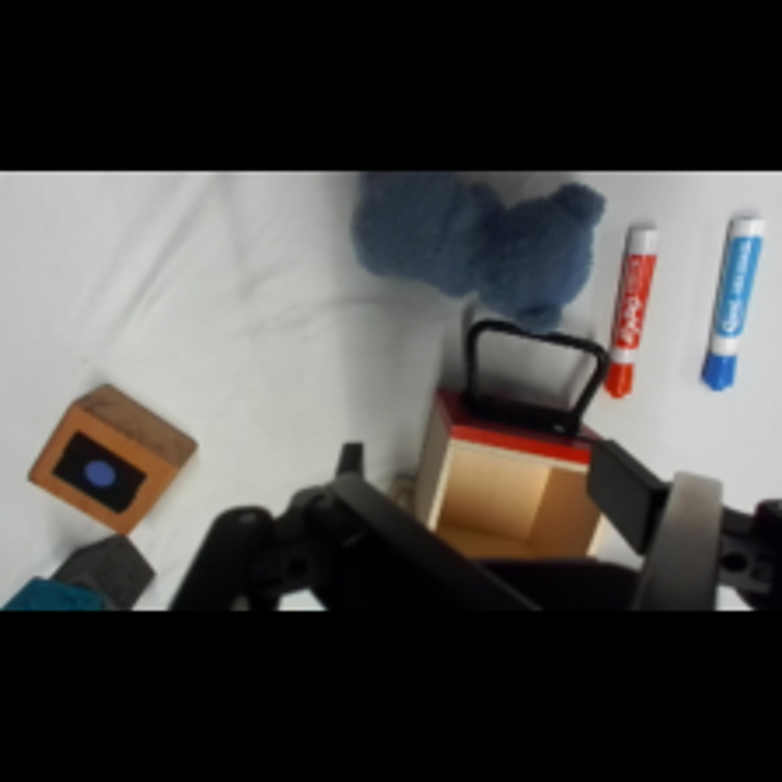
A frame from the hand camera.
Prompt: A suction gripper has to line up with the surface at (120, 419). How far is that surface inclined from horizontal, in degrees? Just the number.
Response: 86

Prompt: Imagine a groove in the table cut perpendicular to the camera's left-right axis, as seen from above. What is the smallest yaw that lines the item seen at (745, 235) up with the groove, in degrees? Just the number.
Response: 7

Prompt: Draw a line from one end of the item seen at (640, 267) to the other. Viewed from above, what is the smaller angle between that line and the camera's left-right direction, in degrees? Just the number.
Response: 90

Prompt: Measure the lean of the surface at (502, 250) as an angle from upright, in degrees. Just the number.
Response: 40

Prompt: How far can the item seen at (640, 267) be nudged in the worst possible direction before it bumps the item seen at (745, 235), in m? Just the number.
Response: 0.050

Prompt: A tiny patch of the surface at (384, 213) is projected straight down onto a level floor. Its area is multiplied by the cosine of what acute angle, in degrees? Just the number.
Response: 14

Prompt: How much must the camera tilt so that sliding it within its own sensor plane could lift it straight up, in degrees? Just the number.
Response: 70

